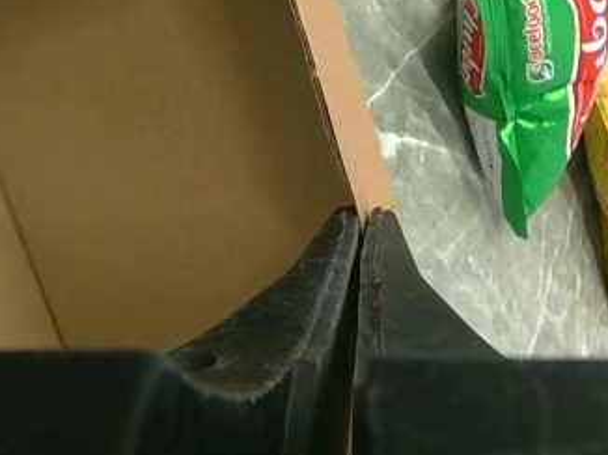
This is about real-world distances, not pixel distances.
line length the spot at pixel column 15, row 179 to the spot at pixel column 416, row 99 ... 10.0in
farther item, the spot at pixel column 15, row 179 vs the spot at pixel column 573, row 55 ... The spot at pixel column 573, row 55
depth separation the spot at pixel column 0, row 269 to the spot at pixel column 545, row 2 ... 5.0in
depth of the spot at pixel column 416, row 99 ... 16.6in
distance from the spot at pixel column 573, row 55 to the spot at pixel column 545, row 2 ... 1.7in
range to the spot at pixel column 364, row 207 ... 5.7in
the spot at pixel column 198, row 71 camera distance ... 6.8in
